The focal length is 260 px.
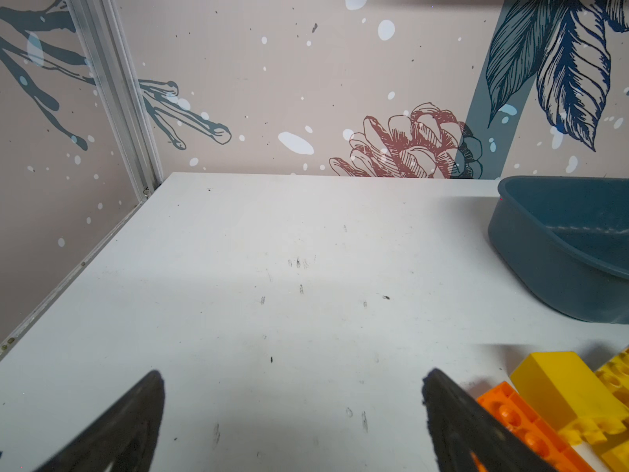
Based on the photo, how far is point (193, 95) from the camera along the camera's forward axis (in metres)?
0.410

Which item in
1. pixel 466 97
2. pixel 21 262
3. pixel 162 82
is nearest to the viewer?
pixel 21 262

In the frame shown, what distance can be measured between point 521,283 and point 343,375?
21.6 cm

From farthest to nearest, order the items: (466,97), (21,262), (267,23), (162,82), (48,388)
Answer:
(466,97) → (162,82) → (267,23) → (21,262) → (48,388)

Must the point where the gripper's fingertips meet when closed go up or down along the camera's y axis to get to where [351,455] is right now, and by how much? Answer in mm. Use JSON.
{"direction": "down", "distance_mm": 78}

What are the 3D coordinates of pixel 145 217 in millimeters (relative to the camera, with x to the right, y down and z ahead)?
(-236, -24, 350)

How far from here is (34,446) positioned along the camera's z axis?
0.512 ft

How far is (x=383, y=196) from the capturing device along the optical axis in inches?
16.71

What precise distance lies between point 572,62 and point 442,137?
18.8 cm

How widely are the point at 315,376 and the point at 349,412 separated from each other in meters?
0.031

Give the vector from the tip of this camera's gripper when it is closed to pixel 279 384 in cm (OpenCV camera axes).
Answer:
(-1.8, 5.4, 10.4)

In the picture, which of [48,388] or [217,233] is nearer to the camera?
[48,388]

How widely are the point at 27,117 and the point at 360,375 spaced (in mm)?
422

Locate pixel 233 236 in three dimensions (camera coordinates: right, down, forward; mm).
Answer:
(-104, 1, 329)

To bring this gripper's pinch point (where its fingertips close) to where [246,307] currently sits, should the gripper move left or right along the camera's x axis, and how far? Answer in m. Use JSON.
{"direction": "left", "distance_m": 0.056}

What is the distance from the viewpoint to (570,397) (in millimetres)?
181

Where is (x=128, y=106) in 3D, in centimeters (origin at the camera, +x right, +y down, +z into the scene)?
(-29.5, -19.2, 39.3)

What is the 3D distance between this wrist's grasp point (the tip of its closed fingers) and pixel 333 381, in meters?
0.123

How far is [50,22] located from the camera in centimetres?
28.6

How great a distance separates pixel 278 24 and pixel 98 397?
1.458ft

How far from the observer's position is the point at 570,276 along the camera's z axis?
241 millimetres

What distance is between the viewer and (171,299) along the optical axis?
249 millimetres

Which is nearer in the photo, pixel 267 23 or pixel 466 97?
pixel 267 23

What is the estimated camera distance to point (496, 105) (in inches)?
17.39

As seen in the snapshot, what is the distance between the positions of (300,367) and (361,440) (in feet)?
0.195

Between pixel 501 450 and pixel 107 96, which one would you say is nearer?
pixel 501 450

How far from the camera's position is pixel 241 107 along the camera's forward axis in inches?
16.64
